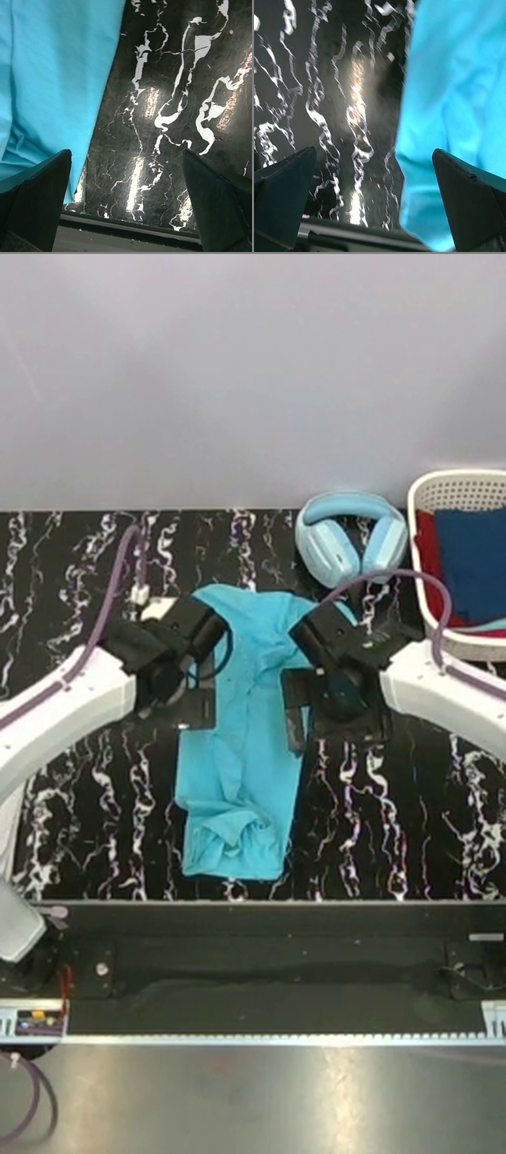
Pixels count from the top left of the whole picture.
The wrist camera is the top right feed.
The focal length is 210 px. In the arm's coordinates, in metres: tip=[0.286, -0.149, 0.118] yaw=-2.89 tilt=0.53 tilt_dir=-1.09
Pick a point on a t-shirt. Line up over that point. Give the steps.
T-shirt: pixel (471, 94)
Going straight down, the gripper lands at: (387, 113)
Error right in the picture ≈ 0.089 m
Error up in the picture ≈ 0.029 m
Picture right, in the arm's axes = (cos(yaw), sin(yaw)) = (cos(-2.89), sin(-2.89)) = (-0.969, -0.249)
Picture up, in the arm's axes = (-sin(yaw), cos(yaw)) = (0.249, -0.969)
Move = error right * picture right + error up * picture up = 0.089 * (-0.969, -0.249) + 0.029 * (0.249, -0.969) = (-0.079, -0.050) m
Goal = tip + move = (0.286, -0.149) + (-0.079, -0.050) = (0.207, -0.199) m
Length of the move = sqrt((-0.079)^2 + (-0.050)^2) = 0.093 m
Lined up already (within 0.02 m)? 0.093 >= 0.02, so no
